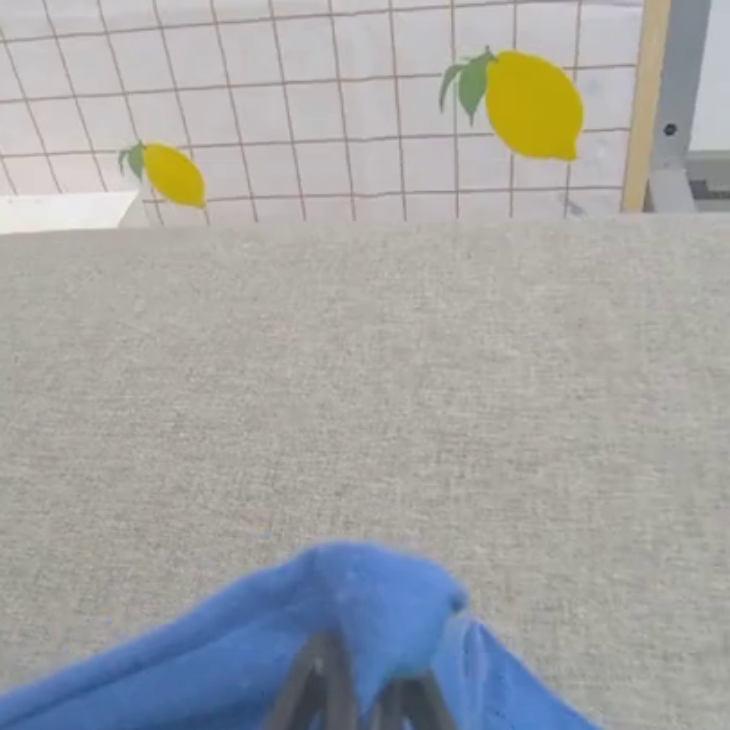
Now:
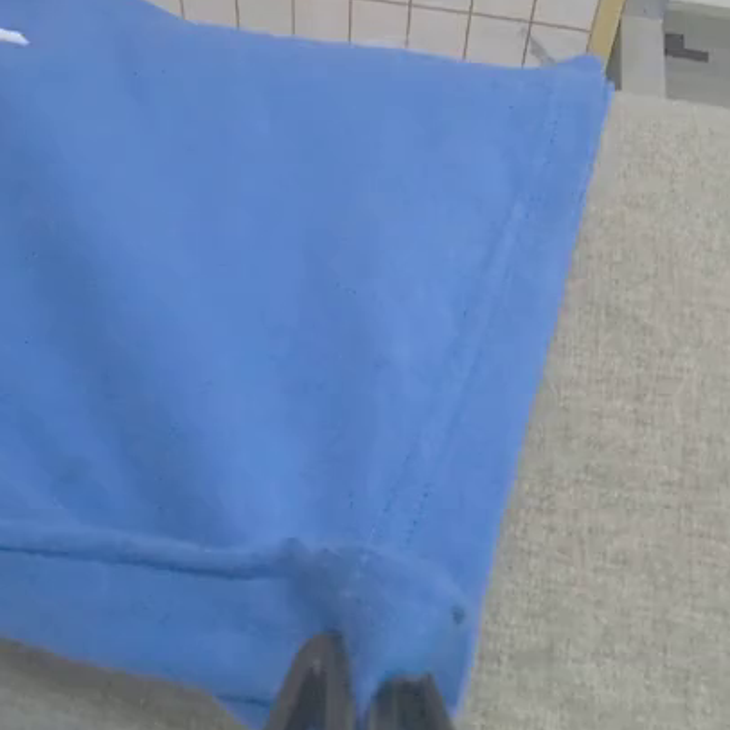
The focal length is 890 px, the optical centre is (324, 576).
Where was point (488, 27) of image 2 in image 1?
[528, 199]
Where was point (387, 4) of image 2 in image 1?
[436, 194]
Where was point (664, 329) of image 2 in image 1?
out of view
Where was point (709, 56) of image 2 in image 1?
out of view
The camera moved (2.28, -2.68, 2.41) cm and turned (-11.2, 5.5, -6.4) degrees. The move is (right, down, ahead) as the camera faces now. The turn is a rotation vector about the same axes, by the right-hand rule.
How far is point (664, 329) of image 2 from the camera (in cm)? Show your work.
Same point in image 1: out of view, so can't triangulate
Depth: about 20.8 cm
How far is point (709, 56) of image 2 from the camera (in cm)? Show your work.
Same point in image 1: out of view, so can't triangulate
Depth: about 77.9 cm
